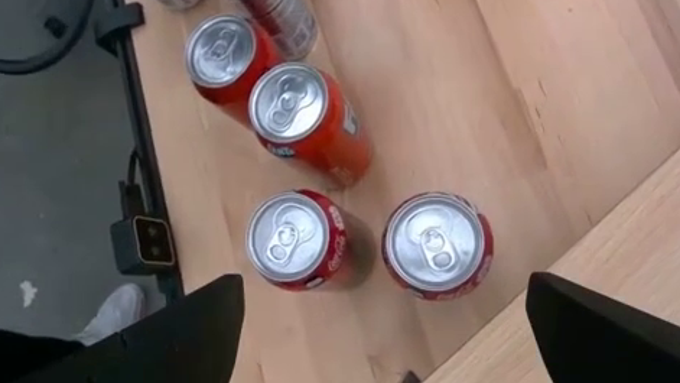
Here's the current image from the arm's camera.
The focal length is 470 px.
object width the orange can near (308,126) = 56 millimetres
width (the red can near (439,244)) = 61 millimetres
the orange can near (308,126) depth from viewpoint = 296 millimetres
